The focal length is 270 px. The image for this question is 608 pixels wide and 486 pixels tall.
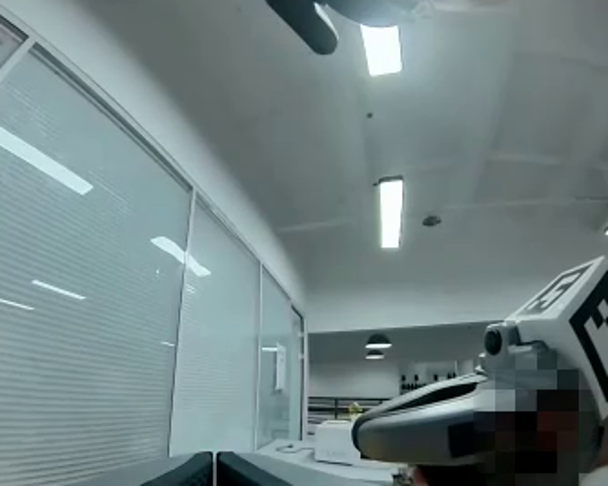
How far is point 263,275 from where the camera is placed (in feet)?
8.479

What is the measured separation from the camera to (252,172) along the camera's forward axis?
2850 millimetres

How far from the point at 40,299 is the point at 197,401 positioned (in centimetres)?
97.0

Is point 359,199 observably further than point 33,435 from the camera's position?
Yes

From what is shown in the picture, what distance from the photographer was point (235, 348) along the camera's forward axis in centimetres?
176.2

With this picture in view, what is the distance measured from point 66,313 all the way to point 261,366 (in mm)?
1778

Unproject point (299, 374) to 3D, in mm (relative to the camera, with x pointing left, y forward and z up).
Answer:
(-11, 3371, -1679)

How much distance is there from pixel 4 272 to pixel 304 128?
2.725 m

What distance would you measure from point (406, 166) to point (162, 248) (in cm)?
300.6

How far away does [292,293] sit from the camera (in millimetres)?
3482

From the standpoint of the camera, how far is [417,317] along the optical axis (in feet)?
13.597

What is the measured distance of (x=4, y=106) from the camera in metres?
0.557

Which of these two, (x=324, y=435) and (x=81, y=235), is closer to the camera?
(x=81, y=235)

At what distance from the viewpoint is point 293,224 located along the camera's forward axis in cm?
375.5

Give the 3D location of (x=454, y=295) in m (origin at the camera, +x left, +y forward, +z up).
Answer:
(-2.305, 4.205, -0.684)

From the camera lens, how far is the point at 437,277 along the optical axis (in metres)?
4.337

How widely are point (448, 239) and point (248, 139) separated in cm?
343.2

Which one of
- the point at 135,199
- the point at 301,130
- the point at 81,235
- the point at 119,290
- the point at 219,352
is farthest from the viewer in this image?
the point at 301,130

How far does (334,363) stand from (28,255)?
5.418m

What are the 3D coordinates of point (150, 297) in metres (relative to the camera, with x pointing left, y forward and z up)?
(0.662, 1.057, -0.217)

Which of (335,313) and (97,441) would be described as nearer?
(97,441)

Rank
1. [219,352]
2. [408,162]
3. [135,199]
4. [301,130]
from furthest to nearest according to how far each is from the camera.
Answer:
[408,162] → [301,130] → [219,352] → [135,199]

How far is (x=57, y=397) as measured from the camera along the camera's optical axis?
0.502 meters
